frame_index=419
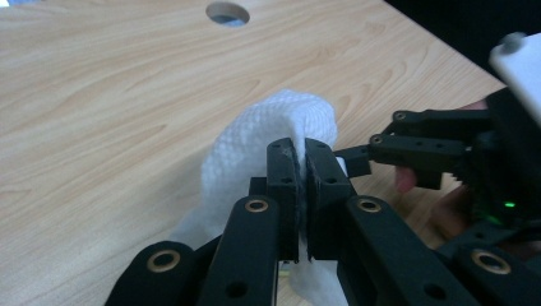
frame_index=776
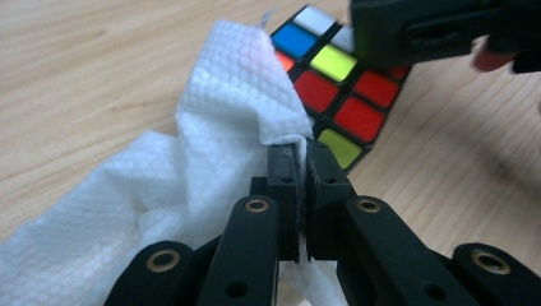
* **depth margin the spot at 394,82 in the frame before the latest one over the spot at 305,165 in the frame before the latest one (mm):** 212
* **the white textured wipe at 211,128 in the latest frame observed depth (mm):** 91
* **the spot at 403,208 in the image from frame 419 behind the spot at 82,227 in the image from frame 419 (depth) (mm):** 56
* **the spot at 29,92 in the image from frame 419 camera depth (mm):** 205
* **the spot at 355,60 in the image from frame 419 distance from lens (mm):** 315
